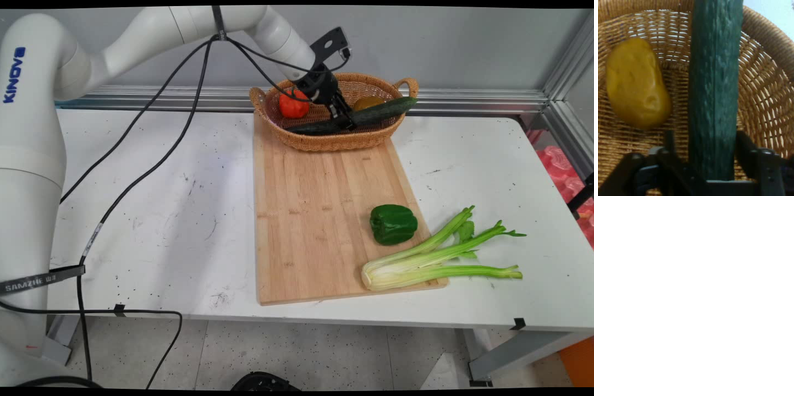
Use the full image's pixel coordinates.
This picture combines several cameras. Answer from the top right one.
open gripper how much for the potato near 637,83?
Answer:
~5.5 centimeters
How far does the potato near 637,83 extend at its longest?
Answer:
~9.1 centimeters
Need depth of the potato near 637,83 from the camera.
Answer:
~23.0 centimeters
